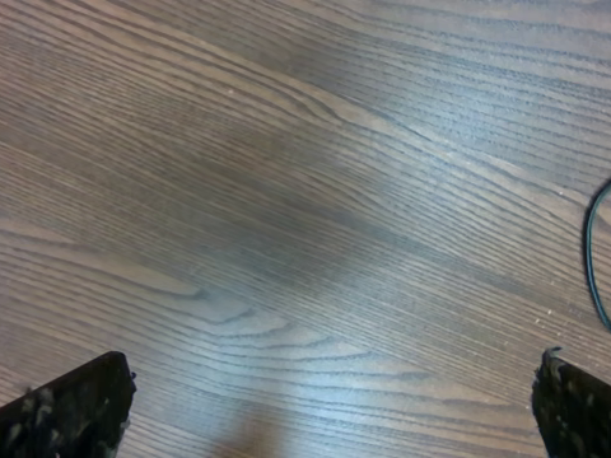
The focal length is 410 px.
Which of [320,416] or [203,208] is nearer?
[203,208]

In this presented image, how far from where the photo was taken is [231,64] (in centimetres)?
27.0

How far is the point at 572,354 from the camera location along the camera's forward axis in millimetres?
294

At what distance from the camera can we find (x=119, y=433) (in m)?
0.095

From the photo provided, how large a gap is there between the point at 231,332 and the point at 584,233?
264 mm

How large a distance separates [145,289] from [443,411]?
0.803ft

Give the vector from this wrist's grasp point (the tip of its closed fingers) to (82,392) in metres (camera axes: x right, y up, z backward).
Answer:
(-0.049, 0.003, 0.014)

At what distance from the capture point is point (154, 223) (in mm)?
299

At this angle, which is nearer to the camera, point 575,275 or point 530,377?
point 575,275

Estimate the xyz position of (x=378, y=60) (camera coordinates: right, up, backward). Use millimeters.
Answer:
(47, 108, -261)

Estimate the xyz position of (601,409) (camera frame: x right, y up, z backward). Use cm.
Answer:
(5.2, -3.1, -6.8)

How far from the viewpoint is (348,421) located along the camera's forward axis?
32.3cm

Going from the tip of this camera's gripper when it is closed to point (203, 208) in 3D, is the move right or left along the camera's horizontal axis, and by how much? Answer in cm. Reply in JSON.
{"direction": "left", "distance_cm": 7.7}

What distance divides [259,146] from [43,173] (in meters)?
0.151

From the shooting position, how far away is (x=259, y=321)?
0.309 m

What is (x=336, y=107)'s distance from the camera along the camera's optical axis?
0.884 ft

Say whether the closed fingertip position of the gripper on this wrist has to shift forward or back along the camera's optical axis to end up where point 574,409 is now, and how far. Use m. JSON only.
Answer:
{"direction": "back", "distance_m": 0.019}

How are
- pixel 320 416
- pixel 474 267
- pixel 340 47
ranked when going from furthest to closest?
pixel 320 416, pixel 474 267, pixel 340 47

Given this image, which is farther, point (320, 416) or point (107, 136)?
point (320, 416)

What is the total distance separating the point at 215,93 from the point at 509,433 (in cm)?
33.5

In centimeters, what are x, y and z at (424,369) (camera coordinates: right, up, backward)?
(9.1, -10.7, -30.7)

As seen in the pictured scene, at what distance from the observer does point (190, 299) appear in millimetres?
310

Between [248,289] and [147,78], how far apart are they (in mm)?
157

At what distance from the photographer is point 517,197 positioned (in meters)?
0.272

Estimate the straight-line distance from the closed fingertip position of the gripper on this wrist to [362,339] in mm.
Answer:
219

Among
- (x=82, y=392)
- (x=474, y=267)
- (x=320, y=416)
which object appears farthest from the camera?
(x=320, y=416)

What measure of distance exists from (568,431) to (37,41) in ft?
1.118
